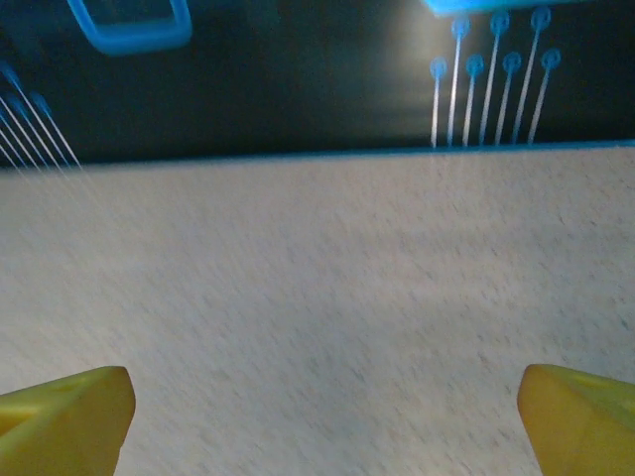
Please verify whether the lens is less than 77 centimeters from the spot at pixel 473,270. Answer yes or no.
yes
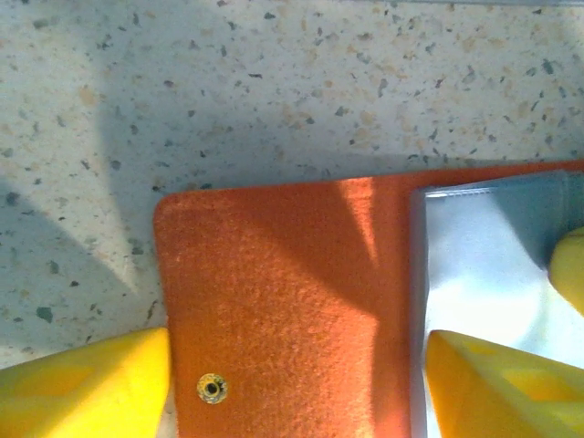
Please verify whether the lens is less than 6 centimeters from the spot at pixel 501,86. Answer yes or no.
no
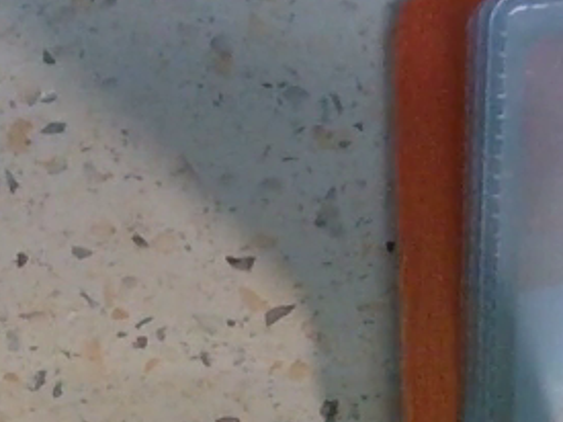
Please verify whether the lens is less than 20 centimeters from the spot at pixel 101,400. Answer yes or no.
yes
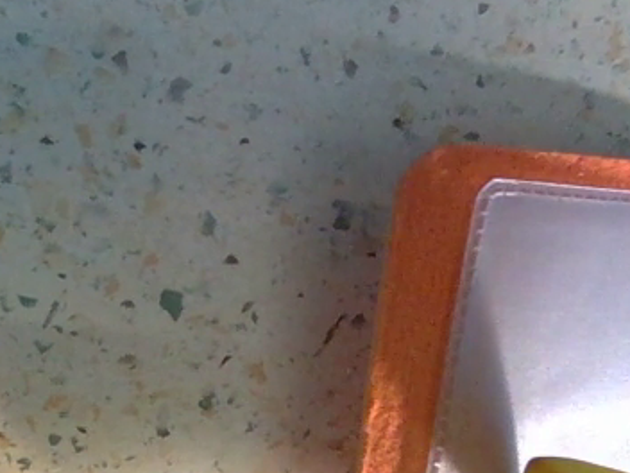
Please verify whether the lens is less than 6.1 centimeters from the spot at pixel 221,312. Answer yes or no.
no
